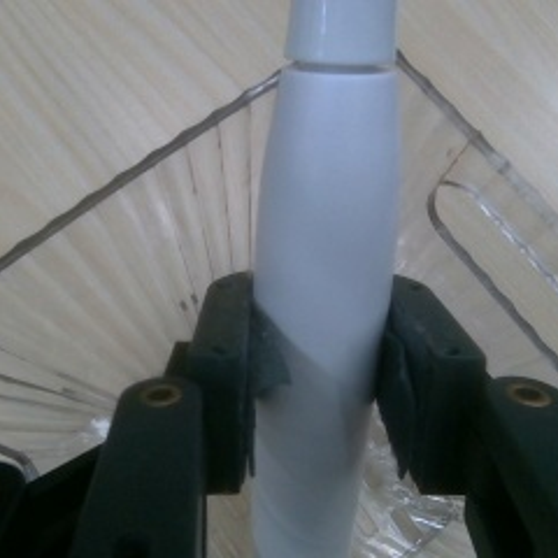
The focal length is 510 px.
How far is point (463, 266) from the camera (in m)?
0.198
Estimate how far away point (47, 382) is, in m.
0.175
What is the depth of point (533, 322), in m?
0.192
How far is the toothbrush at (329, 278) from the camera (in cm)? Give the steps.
Real size ≈ 2.4 cm
Opposite edges: (253, 272), (390, 284)
Size in pixels = sqrt((390 - 253)^2 + (284 - 272)^2) = 138 px
Depth = focal length * real size / size in pixels = 510 * 2.4 / 138 = 8.9 cm
